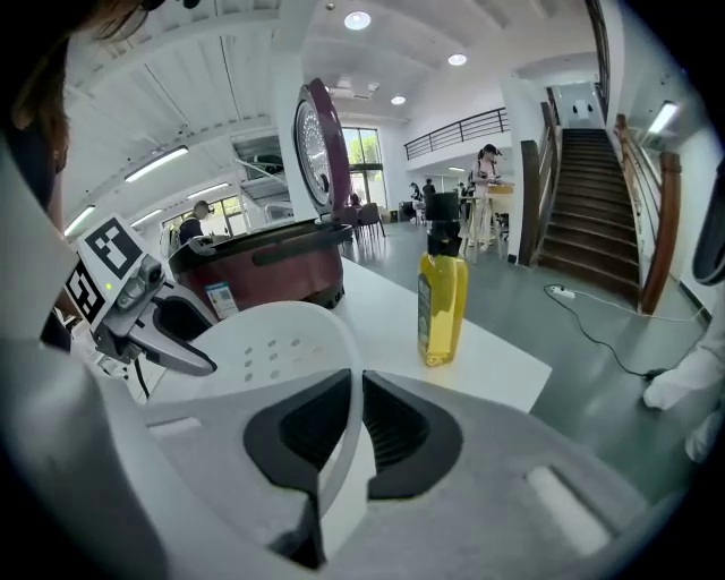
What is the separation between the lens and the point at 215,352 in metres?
0.157

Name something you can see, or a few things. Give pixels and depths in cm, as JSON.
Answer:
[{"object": "bottle", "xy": [443, 300], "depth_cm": 16.4}]

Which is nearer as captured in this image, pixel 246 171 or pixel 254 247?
pixel 254 247

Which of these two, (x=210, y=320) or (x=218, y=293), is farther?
(x=218, y=293)

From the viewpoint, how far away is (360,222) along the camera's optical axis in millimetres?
3284

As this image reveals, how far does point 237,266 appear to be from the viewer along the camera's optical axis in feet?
0.756

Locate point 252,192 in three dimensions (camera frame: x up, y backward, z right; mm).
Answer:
(1038, -1586, -1182)

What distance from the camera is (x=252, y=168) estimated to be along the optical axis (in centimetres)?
120.8

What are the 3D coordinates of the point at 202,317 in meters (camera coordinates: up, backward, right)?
(-0.043, -0.174, -0.202)

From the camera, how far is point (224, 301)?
242mm

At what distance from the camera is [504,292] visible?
113.1 centimetres

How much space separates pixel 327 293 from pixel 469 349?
0.267 m

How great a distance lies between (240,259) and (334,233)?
0.535 feet

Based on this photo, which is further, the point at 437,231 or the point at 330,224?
the point at 330,224

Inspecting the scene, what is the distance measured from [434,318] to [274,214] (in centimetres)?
198.0

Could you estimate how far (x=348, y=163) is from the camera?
0.884 ft

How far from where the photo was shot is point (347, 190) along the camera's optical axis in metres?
0.304

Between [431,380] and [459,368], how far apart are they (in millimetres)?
42
